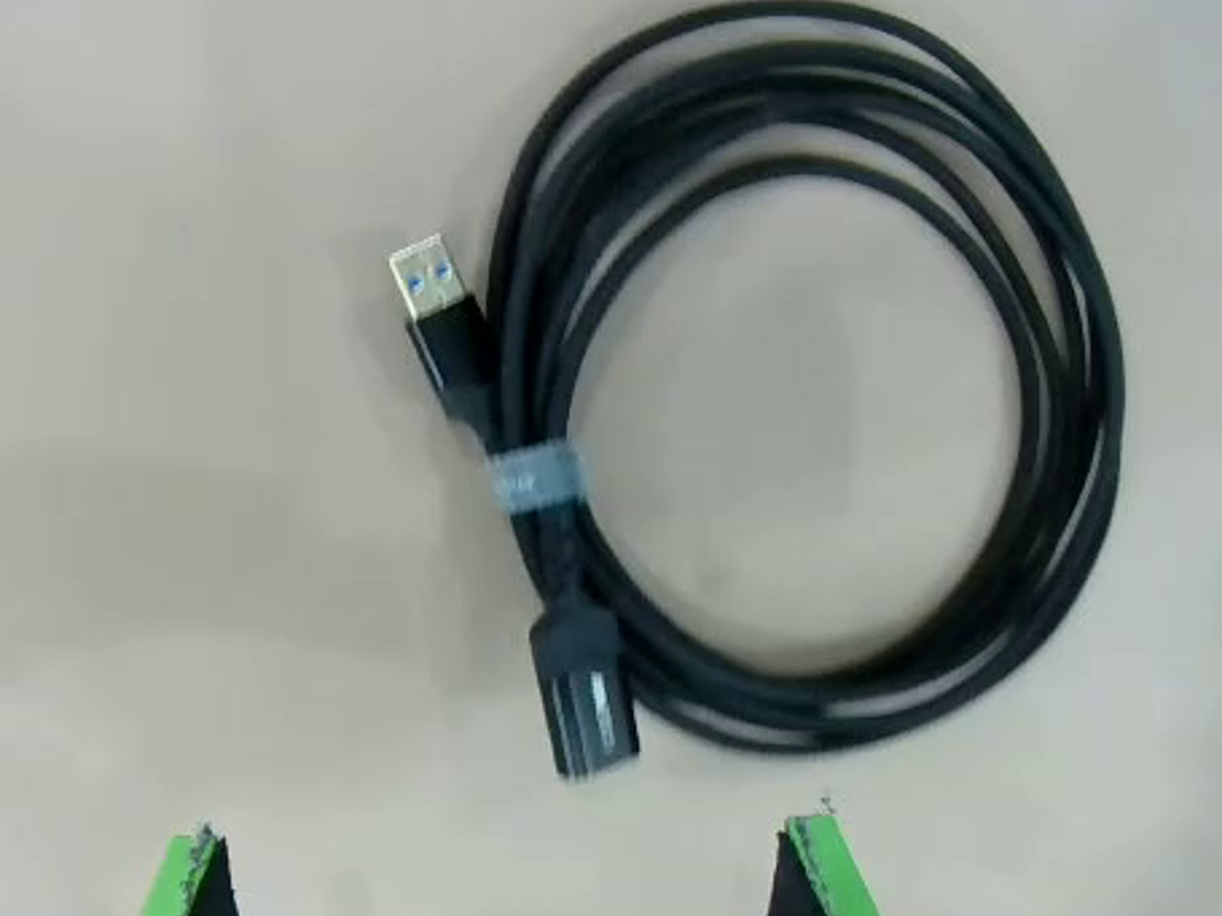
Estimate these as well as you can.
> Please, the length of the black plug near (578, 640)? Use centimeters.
3.4 cm.
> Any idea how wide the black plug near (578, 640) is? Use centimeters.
1.7 cm.
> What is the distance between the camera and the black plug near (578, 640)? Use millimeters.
183 mm.
